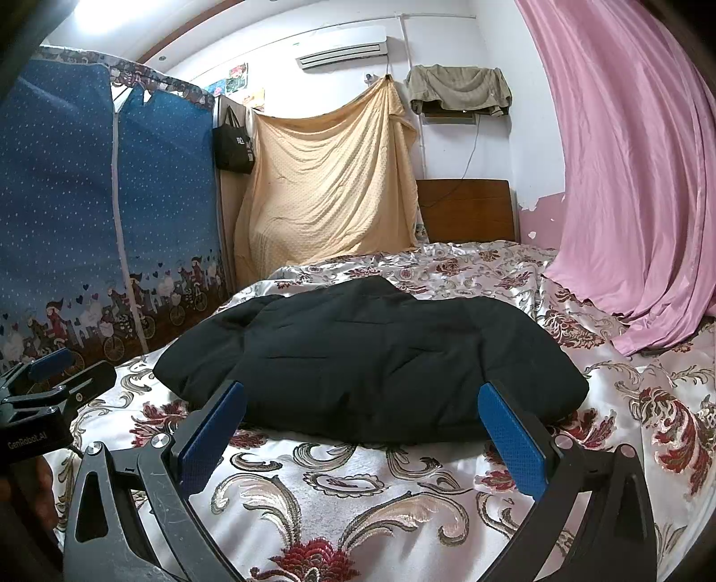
Depth to the black padded jacket @ column 372, row 363, please. Reply in plain English.
The depth of the black padded jacket @ column 372, row 363 is 0.278 m.

From where the camera sits, does pixel column 487, row 287 lie nearer than pixel column 367, row 470? Answer yes or no.
no

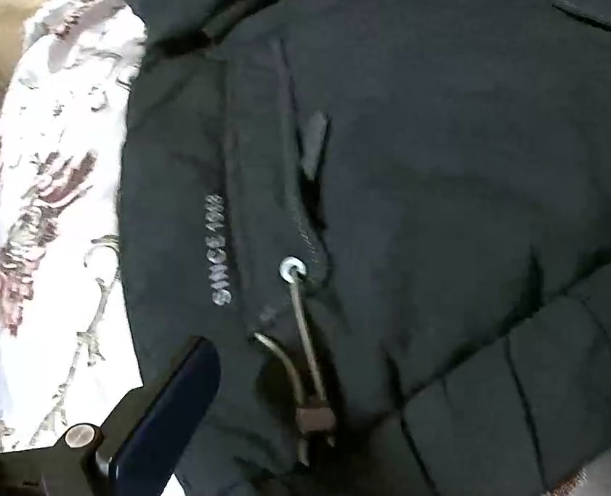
Depth to the jacket @ column 486, row 144, please. Reply in plain English.
The depth of the jacket @ column 486, row 144 is 0.125 m.

From where the camera sits, does pixel column 383, row 441 lie nearer than pixel column 35, row 240? Answer yes or no.
yes

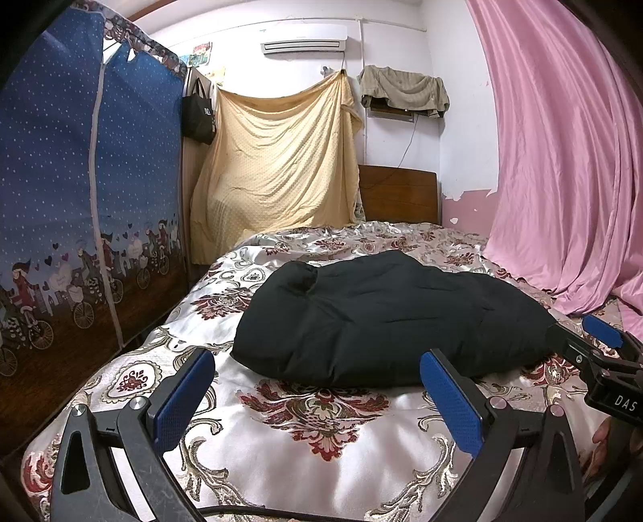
Depth to the black padded jacket @ column 386, row 317, please. Reply in plain English.
The depth of the black padded jacket @ column 386, row 317 is 0.293 m.

From where the camera sits, does the yellow sheet @ column 277, row 161 lie nearer than the wooden headboard @ column 398, row 193? Answer yes or no.
yes

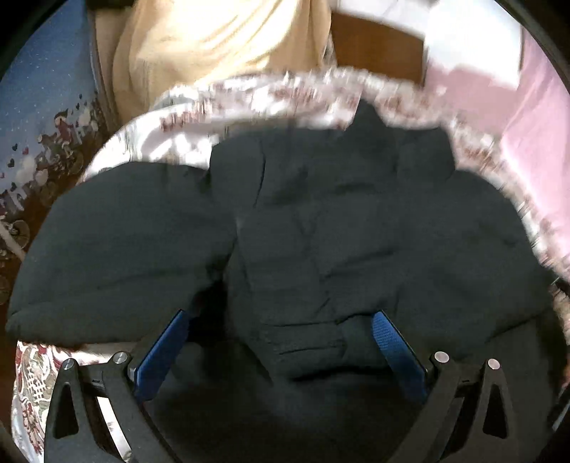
Depth to the floral bedspread @ column 184, row 142, please. Reply in plain English.
The depth of the floral bedspread @ column 184, row 142 is 0.295 m.

From where the camera sits, does pixel column 143, row 221 lie nearer than pixel column 143, row 359? Answer yes or no.
no

